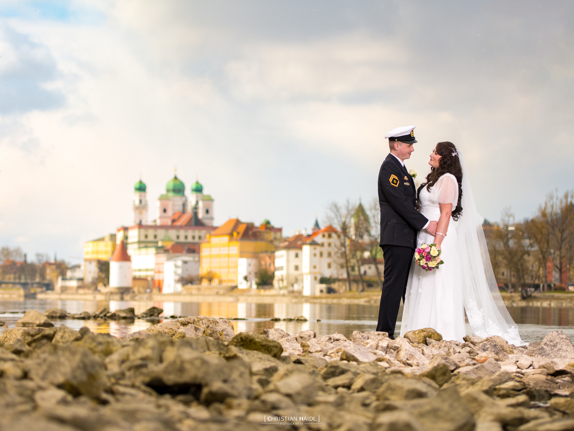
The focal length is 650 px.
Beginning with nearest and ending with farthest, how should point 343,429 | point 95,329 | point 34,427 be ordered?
point 34,427 → point 343,429 → point 95,329

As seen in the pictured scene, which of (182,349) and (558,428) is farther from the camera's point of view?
(182,349)

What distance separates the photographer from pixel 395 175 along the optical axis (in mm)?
6843

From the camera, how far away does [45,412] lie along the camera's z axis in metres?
2.61

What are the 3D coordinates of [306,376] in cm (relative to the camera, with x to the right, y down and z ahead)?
(11, 89, 360)

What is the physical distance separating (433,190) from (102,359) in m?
4.23

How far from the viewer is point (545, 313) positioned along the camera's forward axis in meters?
23.0

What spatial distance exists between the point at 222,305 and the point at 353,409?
43109 mm

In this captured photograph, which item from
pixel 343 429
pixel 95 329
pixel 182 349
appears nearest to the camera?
pixel 343 429

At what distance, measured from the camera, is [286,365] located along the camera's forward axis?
425cm

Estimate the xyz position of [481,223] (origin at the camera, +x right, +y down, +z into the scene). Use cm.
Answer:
(226, 10, 754)

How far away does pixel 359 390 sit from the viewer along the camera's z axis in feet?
13.1

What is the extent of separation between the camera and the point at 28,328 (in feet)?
21.0

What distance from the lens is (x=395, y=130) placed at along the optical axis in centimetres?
695

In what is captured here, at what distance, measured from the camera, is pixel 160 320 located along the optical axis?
14912 mm

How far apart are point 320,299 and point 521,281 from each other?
18.5 m

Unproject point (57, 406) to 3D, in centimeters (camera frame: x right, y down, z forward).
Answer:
(-95, 79, 271)

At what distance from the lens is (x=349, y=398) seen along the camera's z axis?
11.7 feet

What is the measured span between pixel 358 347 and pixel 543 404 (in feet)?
5.08

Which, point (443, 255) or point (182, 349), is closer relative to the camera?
point (182, 349)

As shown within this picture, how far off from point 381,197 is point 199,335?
242cm

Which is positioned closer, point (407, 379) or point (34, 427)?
point (34, 427)

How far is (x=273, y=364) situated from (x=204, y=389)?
99cm
